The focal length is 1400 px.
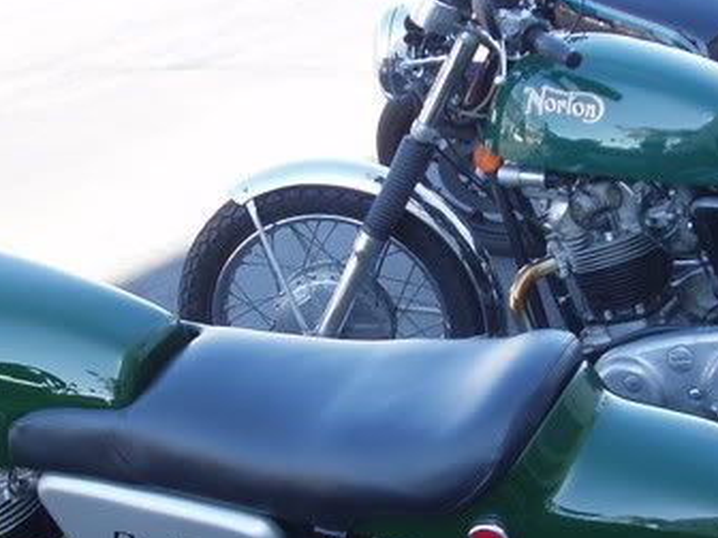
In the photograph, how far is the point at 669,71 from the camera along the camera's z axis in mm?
3329

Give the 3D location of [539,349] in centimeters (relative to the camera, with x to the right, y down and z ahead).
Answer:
(28, 12, 217)

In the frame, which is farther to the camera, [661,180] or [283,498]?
[661,180]

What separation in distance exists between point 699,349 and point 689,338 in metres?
0.04

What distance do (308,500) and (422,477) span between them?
0.18m

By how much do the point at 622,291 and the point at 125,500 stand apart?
68.0 inches

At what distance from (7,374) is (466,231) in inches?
76.1

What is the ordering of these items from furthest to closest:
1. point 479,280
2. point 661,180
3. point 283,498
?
point 479,280, point 661,180, point 283,498

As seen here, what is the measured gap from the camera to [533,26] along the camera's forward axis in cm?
353

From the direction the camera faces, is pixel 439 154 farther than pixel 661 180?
Yes

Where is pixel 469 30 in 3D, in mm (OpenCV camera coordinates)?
(276, -592, 3549)

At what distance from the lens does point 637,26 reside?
13.5 feet

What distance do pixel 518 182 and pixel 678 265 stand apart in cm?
46

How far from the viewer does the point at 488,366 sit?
2170mm

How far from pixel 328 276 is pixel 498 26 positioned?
1019mm

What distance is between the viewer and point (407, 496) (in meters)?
2.05

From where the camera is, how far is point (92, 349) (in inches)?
88.0

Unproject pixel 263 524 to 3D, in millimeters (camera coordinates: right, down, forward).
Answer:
(-146, 393, 2142)

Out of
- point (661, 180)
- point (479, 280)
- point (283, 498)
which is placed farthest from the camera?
point (479, 280)

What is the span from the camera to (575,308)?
11.9ft

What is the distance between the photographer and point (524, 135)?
348 cm

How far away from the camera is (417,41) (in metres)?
3.95

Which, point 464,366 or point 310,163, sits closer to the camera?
point 464,366
